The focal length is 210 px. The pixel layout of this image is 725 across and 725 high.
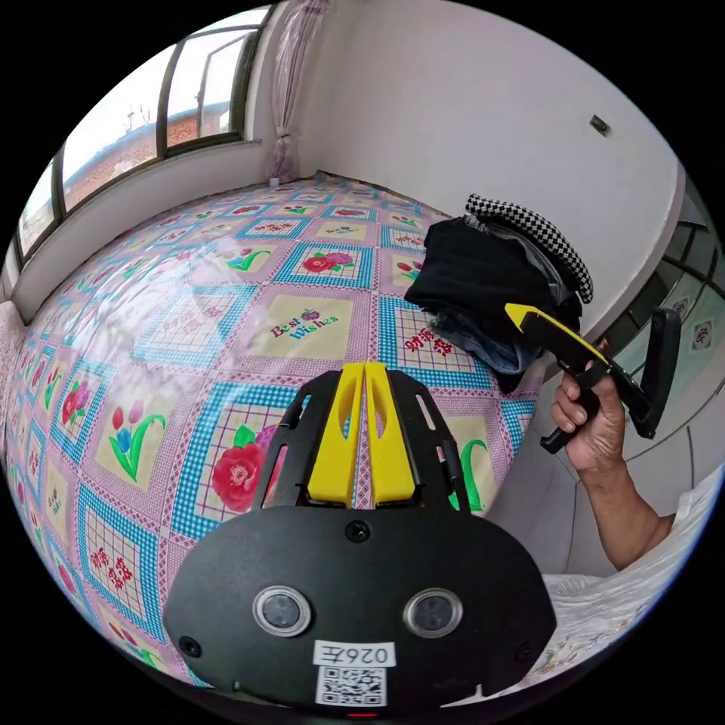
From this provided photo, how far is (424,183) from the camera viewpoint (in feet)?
3.431

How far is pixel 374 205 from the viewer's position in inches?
39.90

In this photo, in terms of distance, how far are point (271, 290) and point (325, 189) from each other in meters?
1.246

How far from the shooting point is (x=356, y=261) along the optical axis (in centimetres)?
63.4

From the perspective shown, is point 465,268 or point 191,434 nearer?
point 191,434

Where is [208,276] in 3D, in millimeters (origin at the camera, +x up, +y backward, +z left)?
(300, -533, 511)

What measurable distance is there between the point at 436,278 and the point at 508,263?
0.209 m

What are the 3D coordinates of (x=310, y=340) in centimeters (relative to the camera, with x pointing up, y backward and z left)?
(6.0, -42.9, 11.8)

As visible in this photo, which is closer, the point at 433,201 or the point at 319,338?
the point at 319,338

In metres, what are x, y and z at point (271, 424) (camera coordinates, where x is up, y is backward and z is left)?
(-0.089, -0.318, 0.154)

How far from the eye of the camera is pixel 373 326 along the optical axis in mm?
472

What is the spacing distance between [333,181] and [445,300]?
1.710 metres

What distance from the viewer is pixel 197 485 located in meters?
0.242

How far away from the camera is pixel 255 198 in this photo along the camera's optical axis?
100.6cm

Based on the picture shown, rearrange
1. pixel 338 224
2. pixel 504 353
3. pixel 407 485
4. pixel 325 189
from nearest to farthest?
pixel 407 485 → pixel 504 353 → pixel 338 224 → pixel 325 189

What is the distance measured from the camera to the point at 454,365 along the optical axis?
0.443 m

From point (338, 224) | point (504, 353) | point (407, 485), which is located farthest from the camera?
point (338, 224)

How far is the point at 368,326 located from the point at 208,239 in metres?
0.865

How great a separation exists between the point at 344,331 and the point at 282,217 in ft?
2.698

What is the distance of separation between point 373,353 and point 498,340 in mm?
281

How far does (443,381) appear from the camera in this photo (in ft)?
1.367

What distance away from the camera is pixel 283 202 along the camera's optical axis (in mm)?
954
